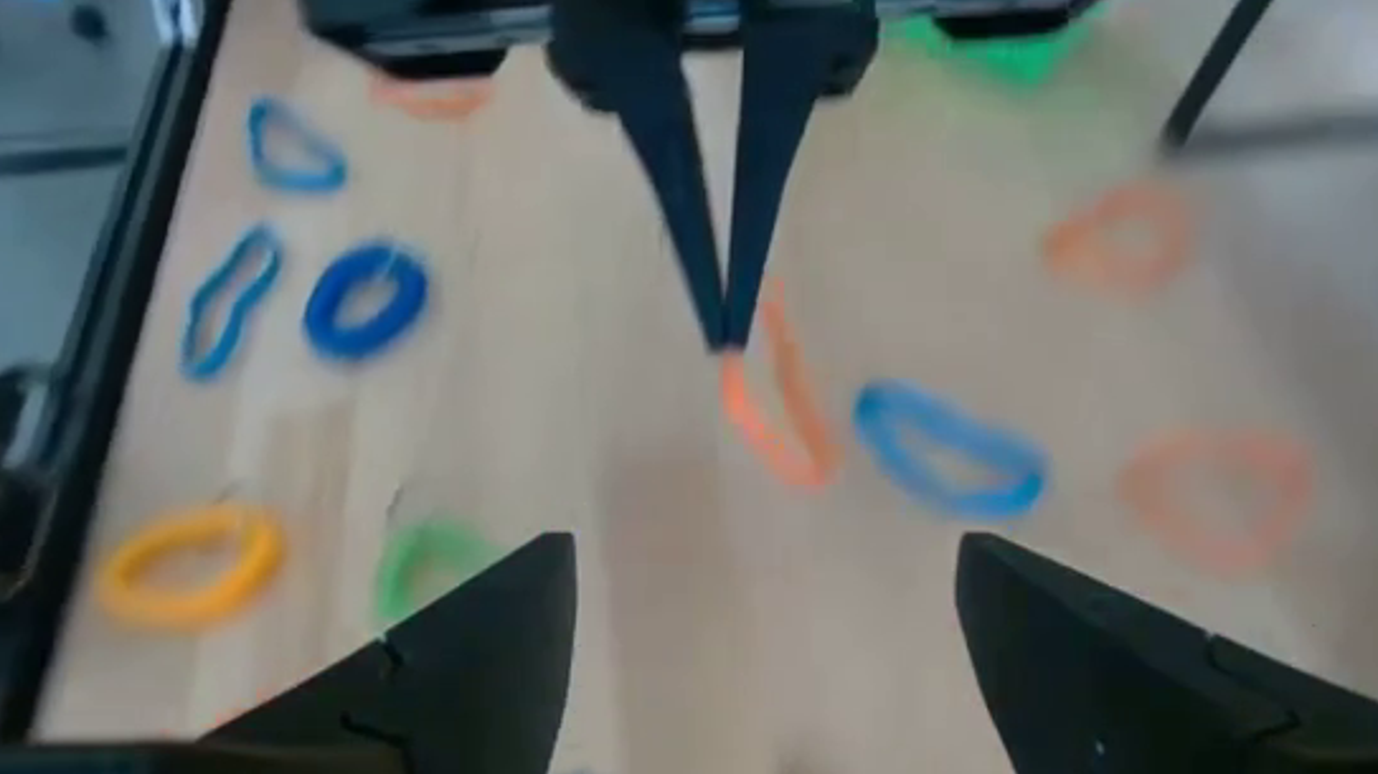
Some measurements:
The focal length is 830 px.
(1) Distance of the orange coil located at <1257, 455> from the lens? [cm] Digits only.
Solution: 31.7
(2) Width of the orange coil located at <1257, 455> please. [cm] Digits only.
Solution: 6.8
